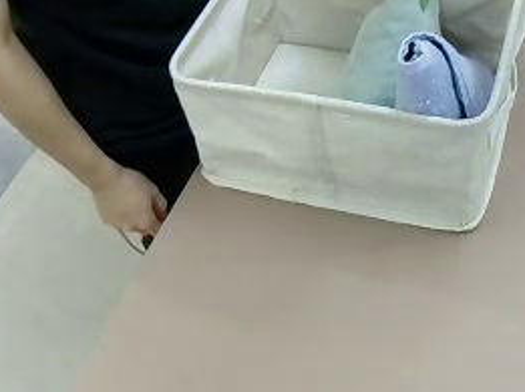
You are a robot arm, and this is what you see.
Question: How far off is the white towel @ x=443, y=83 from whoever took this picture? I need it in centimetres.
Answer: 55.2

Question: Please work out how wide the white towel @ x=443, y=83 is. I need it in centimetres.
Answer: 5.7

